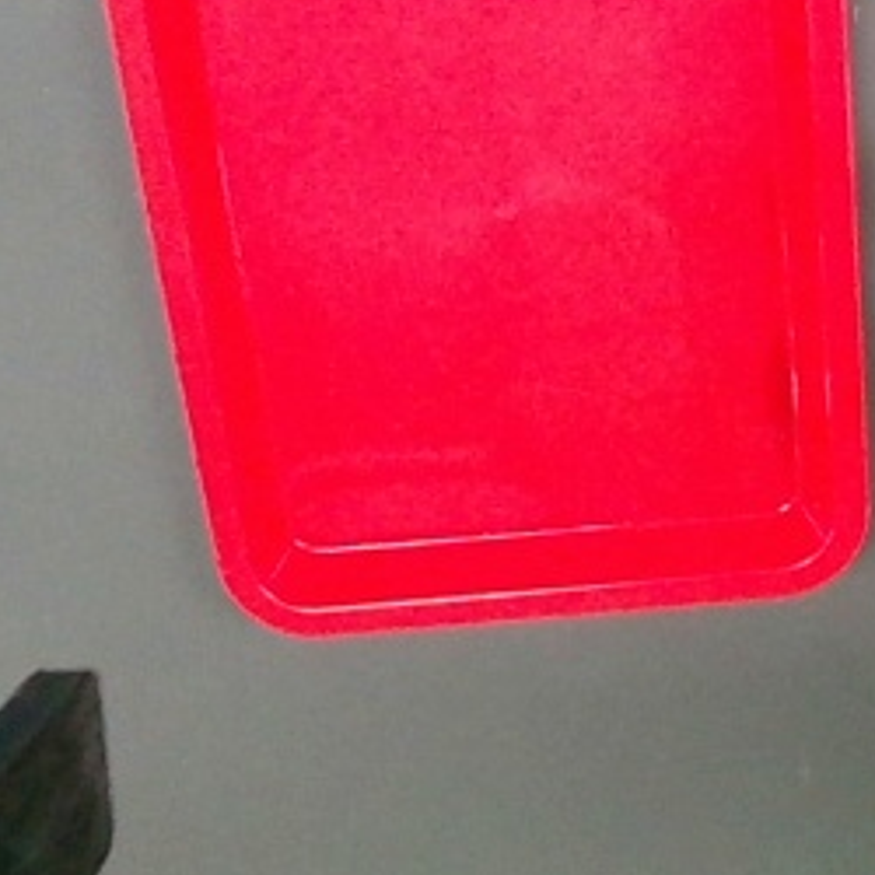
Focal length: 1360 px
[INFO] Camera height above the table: 52 cm.
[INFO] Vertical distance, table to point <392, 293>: 0 cm.
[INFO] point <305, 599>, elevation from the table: 2 cm.
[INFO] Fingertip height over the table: 38 cm.
